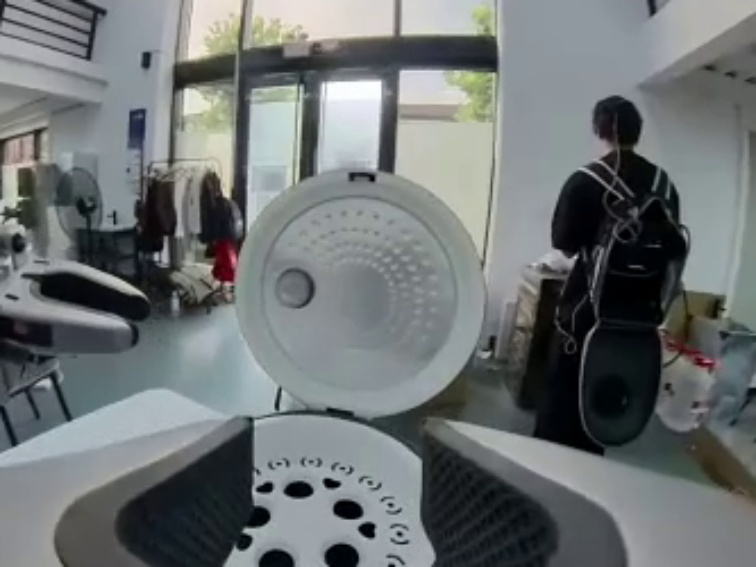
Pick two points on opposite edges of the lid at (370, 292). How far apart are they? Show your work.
Physical size ≈ 26.6 cm
Edge pixels: (240, 268), (483, 314)
Apparent size = √((483 − 240)² + (314 − 268)²) = 247 px
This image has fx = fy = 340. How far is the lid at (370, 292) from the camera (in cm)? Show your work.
Distance = focal length × physical size / apparent size = 340 × 26.6 / 247 = 36.6 cm
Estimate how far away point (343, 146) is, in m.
3.22
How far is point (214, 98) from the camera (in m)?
3.56
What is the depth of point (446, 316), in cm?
34.2
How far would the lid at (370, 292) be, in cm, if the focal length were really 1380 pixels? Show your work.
Distance = focal length × physical size / apparent size = 1380 × 26.6 / 247 = 148.6 cm
